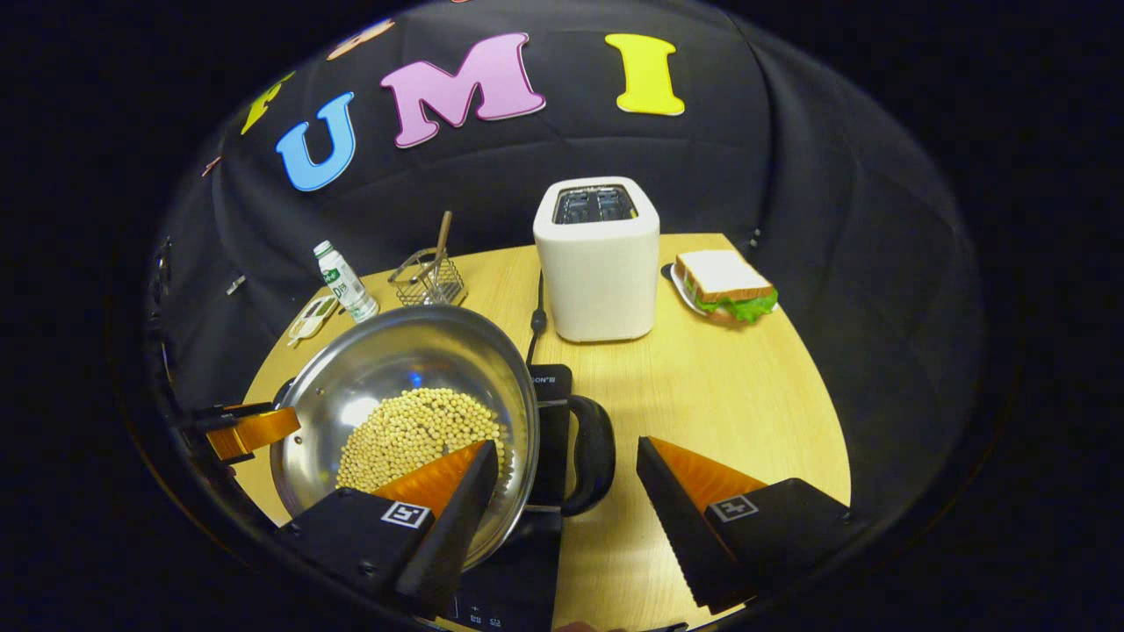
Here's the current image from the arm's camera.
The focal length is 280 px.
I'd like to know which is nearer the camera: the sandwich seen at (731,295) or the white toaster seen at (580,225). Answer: the white toaster
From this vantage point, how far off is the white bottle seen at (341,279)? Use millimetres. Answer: 402mm
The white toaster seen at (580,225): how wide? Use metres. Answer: 0.116m
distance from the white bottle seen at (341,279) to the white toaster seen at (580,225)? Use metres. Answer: 0.461m
